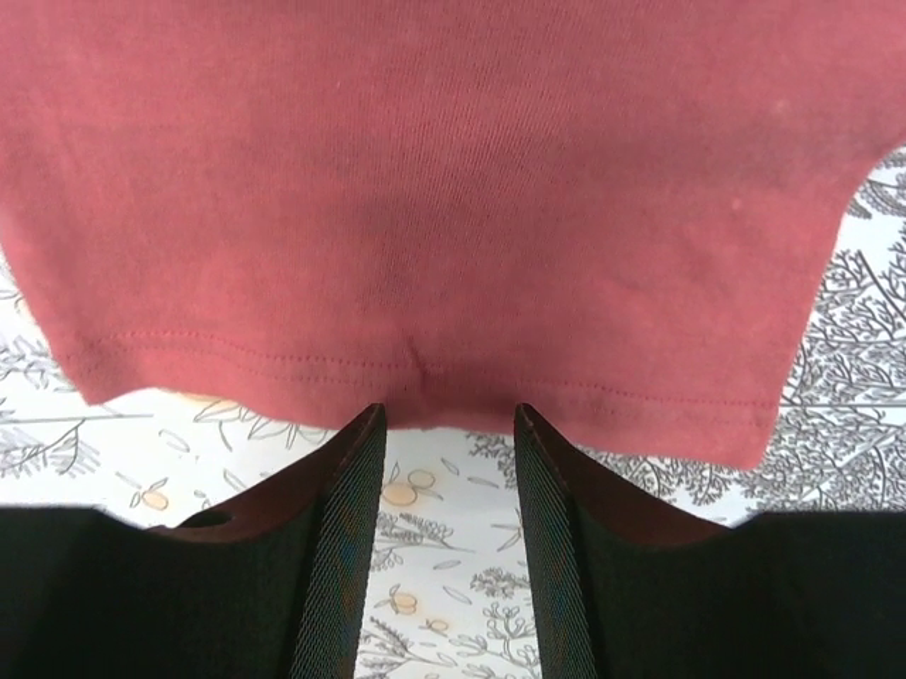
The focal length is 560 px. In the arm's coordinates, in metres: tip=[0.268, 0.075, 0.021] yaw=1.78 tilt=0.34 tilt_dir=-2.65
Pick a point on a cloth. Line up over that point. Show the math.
Cloth: pixel (450, 212)
Spot straight below the gripper: (450, 402)
Error right in the picture ≈ 0.000 m
Error up in the picture ≈ 0.055 m
Picture right, in the arm's axes = (cos(yaw), sin(yaw)) = (cos(1.78), sin(1.78)) = (-0.208, 0.978)
Picture up, in the arm's axes = (-sin(yaw), cos(yaw)) = (-0.978, -0.208)
Move = error right × picture right + error up × picture up = 0.000 × (-0.208, 0.978) + 0.055 × (-0.978, -0.208) = (-0.054, -0.011) m
Target = tip + move = (0.268, 0.075) + (-0.054, -0.011) = (0.214, 0.064) m
Distance to move = √((-0.054)² + (-0.011)²) = 0.055 m
Lined up before moving (within 0.02 m)? 0.055 ≥ 0.02, so no
